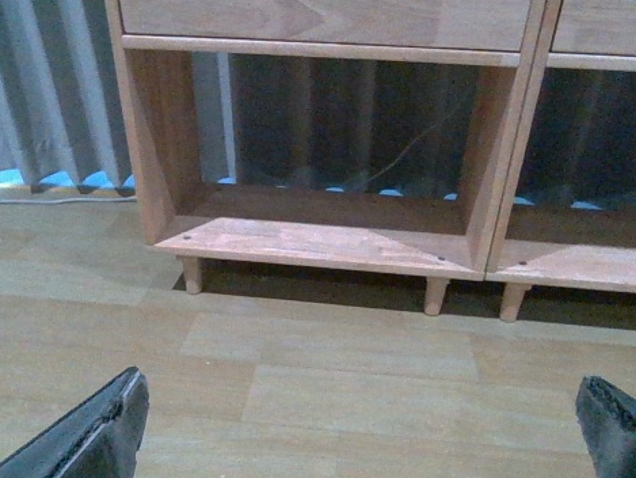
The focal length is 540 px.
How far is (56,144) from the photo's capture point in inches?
52.75

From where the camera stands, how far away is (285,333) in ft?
3.159

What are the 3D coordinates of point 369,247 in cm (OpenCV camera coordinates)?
(9.5, 1.7, 100.9)

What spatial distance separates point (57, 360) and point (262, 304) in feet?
1.213

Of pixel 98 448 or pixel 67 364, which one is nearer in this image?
pixel 98 448

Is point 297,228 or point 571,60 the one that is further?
point 297,228

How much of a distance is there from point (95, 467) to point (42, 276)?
1153 mm

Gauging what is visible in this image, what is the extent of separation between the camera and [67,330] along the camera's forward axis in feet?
3.111

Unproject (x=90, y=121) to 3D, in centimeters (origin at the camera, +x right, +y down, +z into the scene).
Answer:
(-54.4, -27.9, 130.5)

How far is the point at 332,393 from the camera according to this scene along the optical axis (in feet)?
2.737

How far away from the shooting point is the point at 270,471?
700 mm

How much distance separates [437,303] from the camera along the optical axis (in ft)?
3.291

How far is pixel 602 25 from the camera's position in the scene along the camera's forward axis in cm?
72.7

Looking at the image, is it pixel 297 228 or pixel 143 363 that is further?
pixel 297 228

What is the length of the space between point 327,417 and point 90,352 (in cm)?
42.2

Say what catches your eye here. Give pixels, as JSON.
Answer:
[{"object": "cable", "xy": [46, 203]}]

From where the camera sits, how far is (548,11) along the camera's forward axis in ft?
2.374

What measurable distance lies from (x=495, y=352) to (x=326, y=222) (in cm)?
40.5
